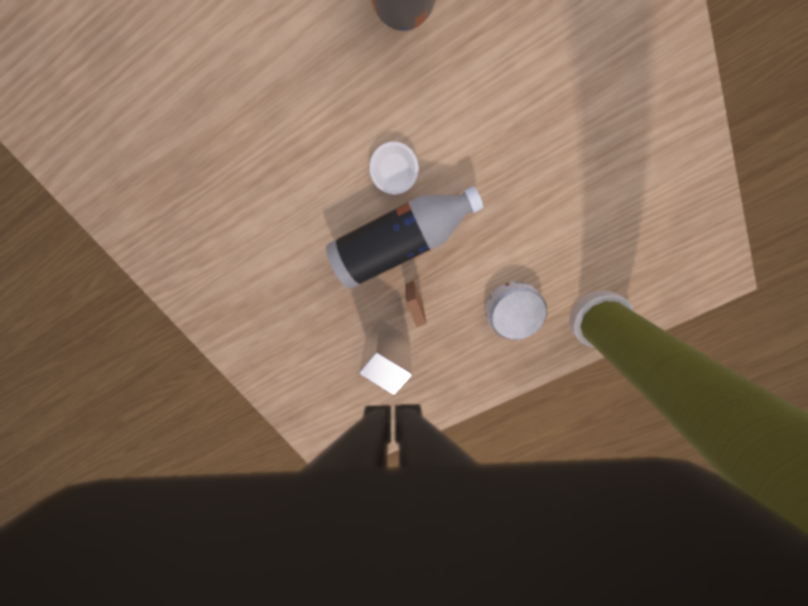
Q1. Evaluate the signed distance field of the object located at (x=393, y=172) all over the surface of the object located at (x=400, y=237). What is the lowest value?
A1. about 1.6 centimetres

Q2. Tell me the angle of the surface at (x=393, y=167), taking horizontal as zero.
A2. about 0 deg

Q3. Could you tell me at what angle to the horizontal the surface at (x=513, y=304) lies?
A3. about 0 deg

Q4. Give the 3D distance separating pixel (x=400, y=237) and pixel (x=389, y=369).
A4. about 17.1 centimetres

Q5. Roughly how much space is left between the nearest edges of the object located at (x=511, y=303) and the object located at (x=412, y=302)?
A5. about 9.6 centimetres

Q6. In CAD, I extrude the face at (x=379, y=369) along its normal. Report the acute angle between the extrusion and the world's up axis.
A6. about 0 deg

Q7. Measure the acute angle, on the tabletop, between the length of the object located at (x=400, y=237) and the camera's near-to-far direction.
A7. about 65 deg

